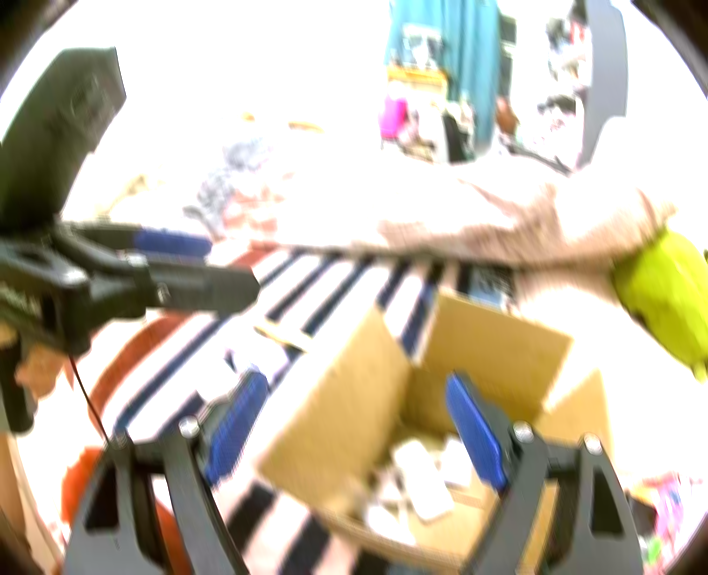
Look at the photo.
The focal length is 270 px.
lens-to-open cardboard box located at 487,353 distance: 202 mm
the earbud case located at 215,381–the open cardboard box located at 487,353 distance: 303 mm
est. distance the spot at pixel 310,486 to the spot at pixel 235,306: 112 mm
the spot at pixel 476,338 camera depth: 203 mm
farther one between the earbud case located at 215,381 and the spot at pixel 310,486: the earbud case located at 215,381
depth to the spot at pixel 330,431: 153 mm
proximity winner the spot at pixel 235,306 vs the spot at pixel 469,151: the spot at pixel 235,306
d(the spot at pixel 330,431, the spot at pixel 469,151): 2640 mm
